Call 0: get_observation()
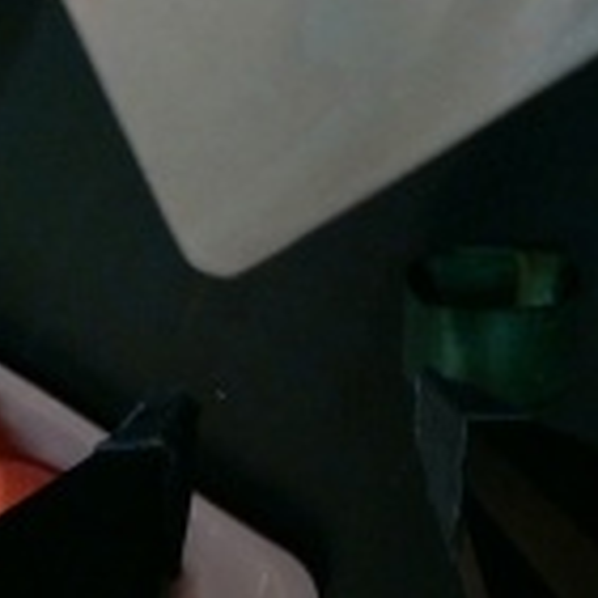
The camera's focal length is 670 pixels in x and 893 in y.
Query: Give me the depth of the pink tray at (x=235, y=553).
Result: Roughly 0.210 m from the viewpoint.
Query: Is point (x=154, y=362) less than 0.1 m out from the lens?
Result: no
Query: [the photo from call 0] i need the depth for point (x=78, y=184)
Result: The camera is 0.187 m from point (x=78, y=184).
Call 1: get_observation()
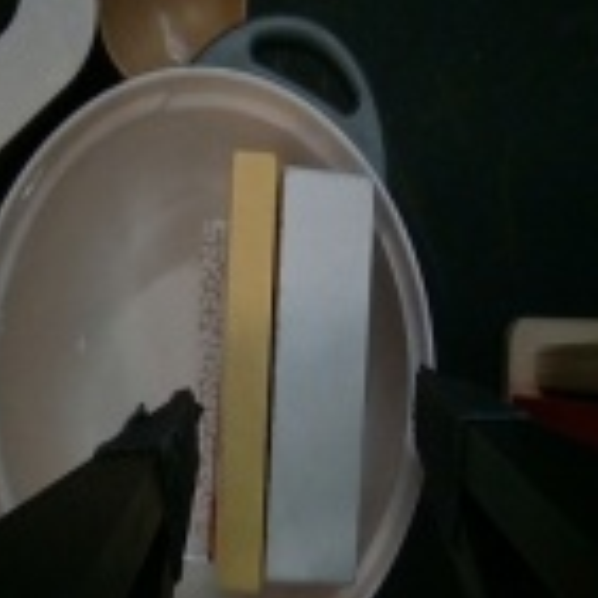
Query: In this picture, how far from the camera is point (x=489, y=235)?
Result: It's about 0.222 m away.
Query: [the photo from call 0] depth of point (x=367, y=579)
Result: The depth is 0.210 m.
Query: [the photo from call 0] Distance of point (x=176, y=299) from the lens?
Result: Somewhere near 0.193 m.
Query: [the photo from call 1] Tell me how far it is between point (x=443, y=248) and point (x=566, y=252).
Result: Looks like 0.041 m.
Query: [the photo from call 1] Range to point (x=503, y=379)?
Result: About 0.219 m from the camera.
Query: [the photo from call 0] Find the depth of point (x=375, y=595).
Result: It's 0.211 m away.
